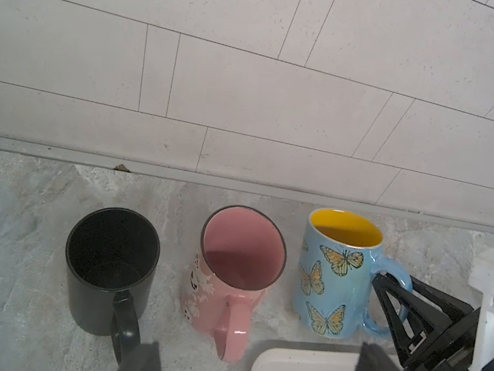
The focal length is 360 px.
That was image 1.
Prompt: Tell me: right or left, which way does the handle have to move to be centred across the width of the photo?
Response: right

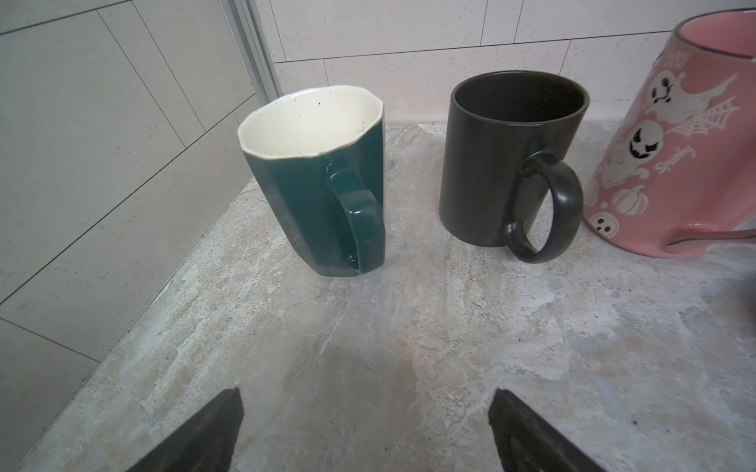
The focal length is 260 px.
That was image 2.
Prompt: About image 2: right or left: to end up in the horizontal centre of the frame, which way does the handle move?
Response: left

